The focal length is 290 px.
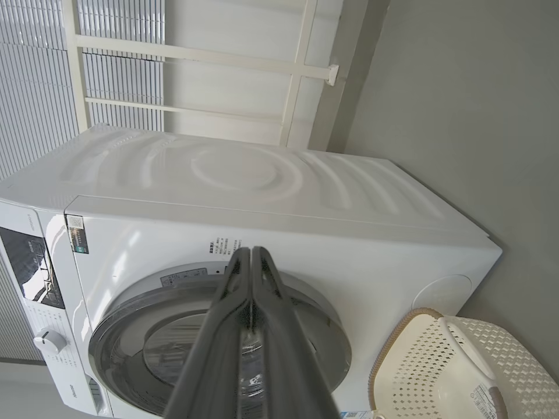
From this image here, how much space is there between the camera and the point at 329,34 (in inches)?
46.17

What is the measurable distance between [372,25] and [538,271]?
873mm

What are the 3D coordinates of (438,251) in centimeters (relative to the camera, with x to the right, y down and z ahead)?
(24.3, 6.6, 47.4)

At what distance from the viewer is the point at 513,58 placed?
521mm

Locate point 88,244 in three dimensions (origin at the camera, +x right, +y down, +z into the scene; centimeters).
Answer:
(-27.6, 5.2, 38.3)

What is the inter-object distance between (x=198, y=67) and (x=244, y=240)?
0.937 meters

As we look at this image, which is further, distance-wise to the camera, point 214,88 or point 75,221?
point 214,88

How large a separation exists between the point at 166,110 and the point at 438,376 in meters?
1.175

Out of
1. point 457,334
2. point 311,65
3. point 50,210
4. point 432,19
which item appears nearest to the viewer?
point 50,210

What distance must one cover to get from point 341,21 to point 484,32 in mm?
675

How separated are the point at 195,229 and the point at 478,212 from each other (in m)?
0.519

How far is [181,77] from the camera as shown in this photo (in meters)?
1.090

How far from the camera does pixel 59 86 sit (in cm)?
106.3

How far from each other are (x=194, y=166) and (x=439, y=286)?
0.489 metres

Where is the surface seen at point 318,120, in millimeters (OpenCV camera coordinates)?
(163, -373, 1236)

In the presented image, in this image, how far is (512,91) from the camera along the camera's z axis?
52.0 cm

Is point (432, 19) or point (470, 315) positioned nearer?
point (470, 315)

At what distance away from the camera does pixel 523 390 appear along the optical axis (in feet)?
1.196

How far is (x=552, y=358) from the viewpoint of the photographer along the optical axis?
0.429 metres

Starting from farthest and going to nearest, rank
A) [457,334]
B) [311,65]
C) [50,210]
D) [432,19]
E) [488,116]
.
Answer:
[311,65] > [432,19] > [488,116] > [457,334] > [50,210]

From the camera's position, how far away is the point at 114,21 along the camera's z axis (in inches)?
38.13

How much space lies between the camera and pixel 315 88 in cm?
120.1
